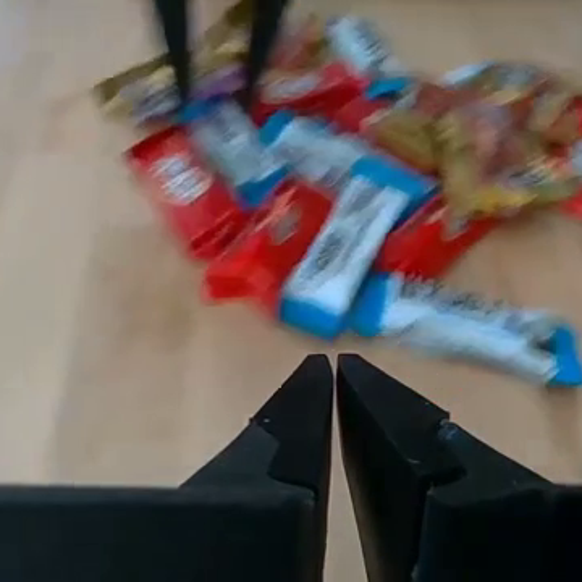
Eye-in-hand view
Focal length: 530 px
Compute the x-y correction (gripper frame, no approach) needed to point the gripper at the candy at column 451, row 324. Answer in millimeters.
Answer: 56 to the right, 27 down
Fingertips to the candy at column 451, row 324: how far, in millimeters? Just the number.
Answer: 115
